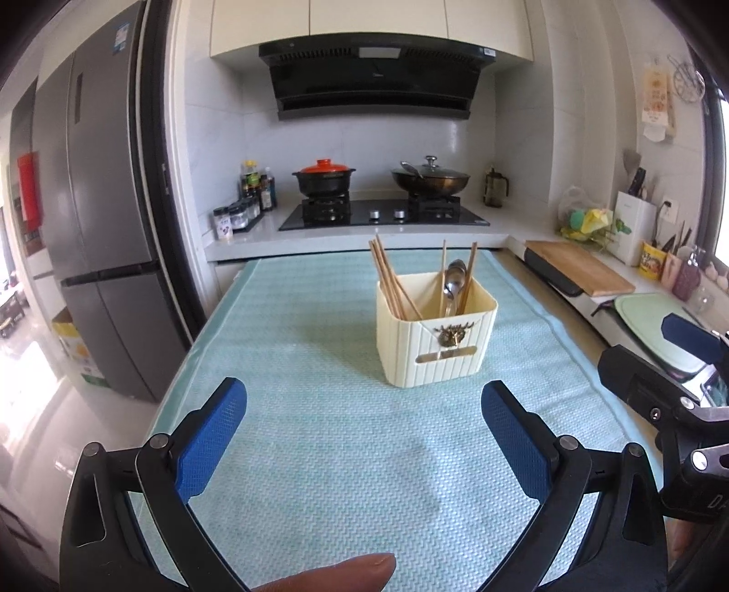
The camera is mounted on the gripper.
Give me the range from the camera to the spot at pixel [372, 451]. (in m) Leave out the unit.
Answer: 0.319
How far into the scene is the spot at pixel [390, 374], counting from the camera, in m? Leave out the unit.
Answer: 0.410
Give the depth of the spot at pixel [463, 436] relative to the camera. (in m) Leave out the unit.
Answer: 0.328
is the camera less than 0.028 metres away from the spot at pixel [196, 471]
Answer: no
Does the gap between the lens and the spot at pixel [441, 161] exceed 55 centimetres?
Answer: yes
